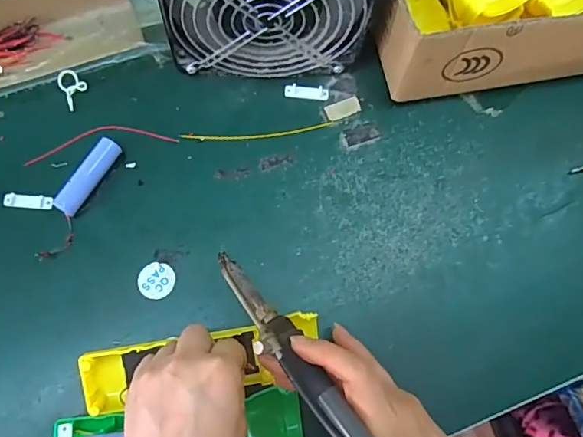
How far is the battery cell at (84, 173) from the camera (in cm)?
38.1
